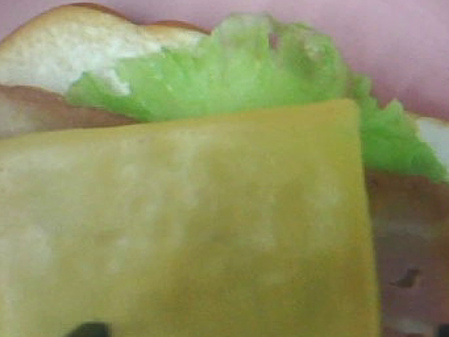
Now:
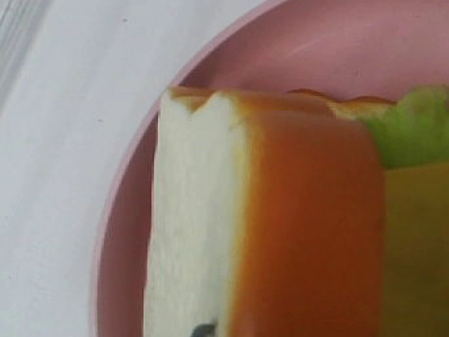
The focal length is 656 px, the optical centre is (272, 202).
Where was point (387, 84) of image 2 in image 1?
[197, 11]
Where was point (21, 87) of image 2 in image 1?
out of view
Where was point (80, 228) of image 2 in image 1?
out of view
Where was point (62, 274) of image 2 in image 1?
out of view
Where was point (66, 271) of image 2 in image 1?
out of view
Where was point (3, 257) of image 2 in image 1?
out of view
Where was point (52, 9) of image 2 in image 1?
out of view
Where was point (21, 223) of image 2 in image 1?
out of view
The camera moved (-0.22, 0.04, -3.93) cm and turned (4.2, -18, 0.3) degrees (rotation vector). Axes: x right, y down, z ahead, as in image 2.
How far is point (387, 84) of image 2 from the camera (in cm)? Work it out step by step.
In image 1: (197, 11)
Lens distortion: small
Corrected for the turn = (197, 11) rotated by (-4.2, 18, -0.3) degrees = (404, 60)
Shift in y = 60 - 84 = -24 px
Pixels from centre = 60 - 202 = -142 px
Depth = (focal length × move down - pixels from centre × move ahead) / shift = (656 × 0.04 - (-142) × (-3.93)) / (-24) = (26.24 - 558.06) / (-24) = -531.82 / (-24) = 22.2 cm
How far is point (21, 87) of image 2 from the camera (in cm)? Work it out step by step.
In image 1: out of view, so can't triangulate
Estimated depth ≈ 25.8 cm
